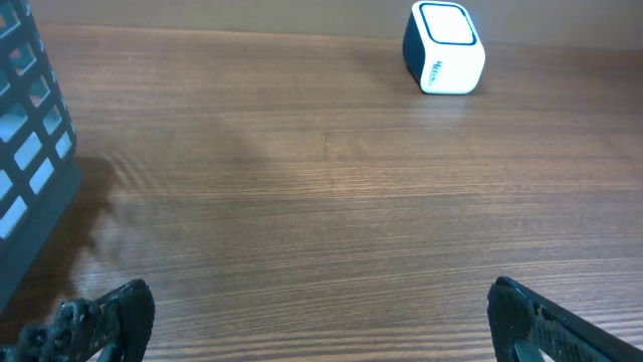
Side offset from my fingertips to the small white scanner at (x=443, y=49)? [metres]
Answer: 0.159 metres right or so.
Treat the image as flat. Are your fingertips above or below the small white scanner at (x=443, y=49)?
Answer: The fingertips appear below the small white scanner at (x=443, y=49) in the image.
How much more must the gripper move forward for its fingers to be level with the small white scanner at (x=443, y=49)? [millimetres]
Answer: Something like 394 millimetres.
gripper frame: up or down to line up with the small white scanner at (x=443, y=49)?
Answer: It's up in the gripper's frame.
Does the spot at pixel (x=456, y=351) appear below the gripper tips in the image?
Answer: Yes.
